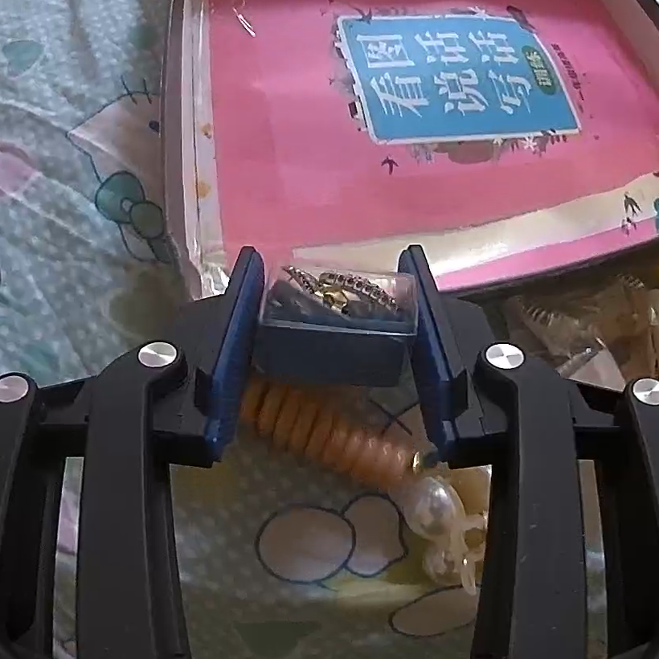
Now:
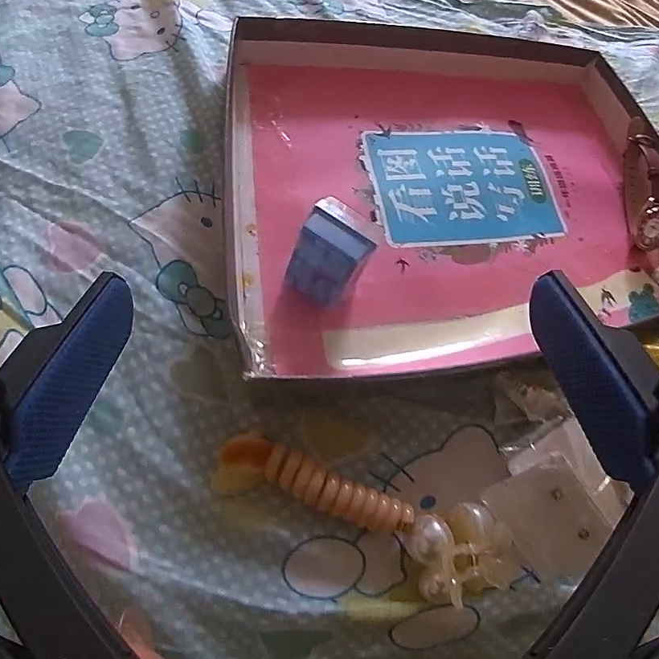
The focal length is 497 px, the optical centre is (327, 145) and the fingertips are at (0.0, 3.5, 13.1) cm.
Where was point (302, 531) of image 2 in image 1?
[277, 499]
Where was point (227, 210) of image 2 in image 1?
[176, 110]
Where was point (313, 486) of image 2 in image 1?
[298, 432]
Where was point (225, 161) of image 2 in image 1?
[175, 55]
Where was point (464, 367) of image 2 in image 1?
[469, 289]
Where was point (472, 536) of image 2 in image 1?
[484, 505]
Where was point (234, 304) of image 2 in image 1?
[181, 220]
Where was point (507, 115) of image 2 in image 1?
[504, 1]
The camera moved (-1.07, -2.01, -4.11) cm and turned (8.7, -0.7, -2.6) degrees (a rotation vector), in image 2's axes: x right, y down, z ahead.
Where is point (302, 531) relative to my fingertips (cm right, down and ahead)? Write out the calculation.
Same point in image 1: (277, 499)
Lens distortion: too large to triangulate
Depth ≈ 15.2 cm
Right of the camera ≈ -1.0 cm
Down from the camera ≈ 15.3 cm
From the fingertips = (right, down, depth) - fingertips = (-1.0, 15.3, 15.2) - (0.0, 3.5, 13.1) = (-1.0, 11.8, 2.1) cm
Between the fingers? no
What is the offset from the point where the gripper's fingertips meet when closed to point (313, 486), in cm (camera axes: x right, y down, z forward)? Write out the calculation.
Same point in image 1: (298, 432)
Lens distortion: too large to triangulate
Depth ≈ 15.6 cm
Right of the camera ≈ -0.5 cm
Down from the camera ≈ 13.0 cm
From the fingertips = (right, down, depth) - fingertips = (-0.5, 13.0, 15.6) - (0.0, 3.5, 13.1) = (-0.5, 9.5, 2.5) cm
Between the fingers? no
